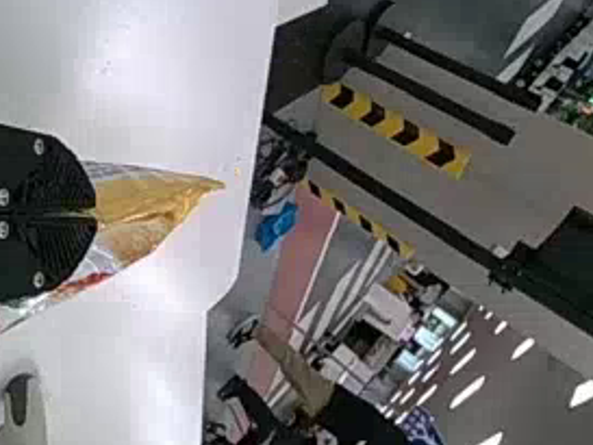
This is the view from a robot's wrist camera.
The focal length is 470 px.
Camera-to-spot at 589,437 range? Approximately 520 centimeters.
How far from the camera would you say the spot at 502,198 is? Looks like 220 centimeters.
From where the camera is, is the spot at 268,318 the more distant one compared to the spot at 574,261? yes
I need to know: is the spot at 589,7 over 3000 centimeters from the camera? no
